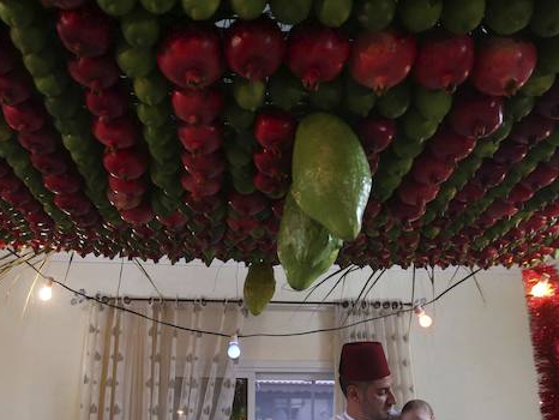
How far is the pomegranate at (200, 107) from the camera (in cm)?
63.6
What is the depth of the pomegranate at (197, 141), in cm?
68.1
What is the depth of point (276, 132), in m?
0.67
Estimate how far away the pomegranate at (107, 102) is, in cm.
65.2
